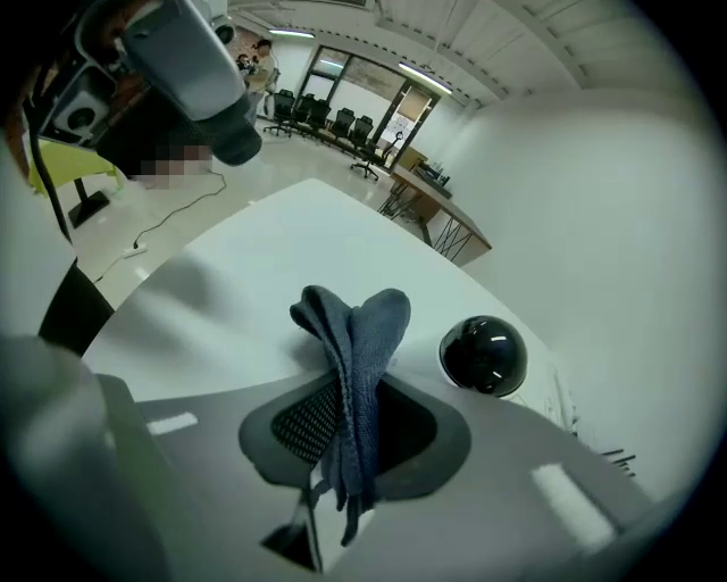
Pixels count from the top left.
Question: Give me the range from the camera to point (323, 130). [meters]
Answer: 3.357 m

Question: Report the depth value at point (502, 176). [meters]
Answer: 1.281 m

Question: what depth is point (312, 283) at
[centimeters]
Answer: 19.0 cm

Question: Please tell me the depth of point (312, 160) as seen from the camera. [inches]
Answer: 99.0 in

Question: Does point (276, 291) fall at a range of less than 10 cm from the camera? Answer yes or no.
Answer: No

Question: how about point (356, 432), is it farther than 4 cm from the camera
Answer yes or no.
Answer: Yes

